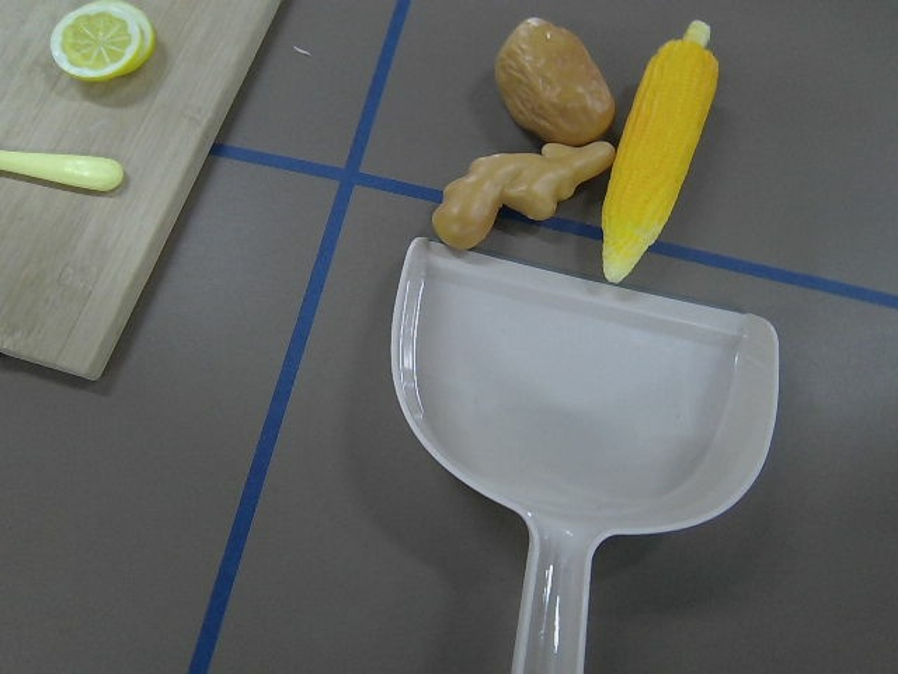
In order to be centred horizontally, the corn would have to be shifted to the left.
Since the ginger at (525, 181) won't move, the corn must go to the left in the image to meet it.
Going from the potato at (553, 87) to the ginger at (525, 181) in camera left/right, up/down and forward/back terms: 0.018 m left, 0.061 m down and 0.001 m back.
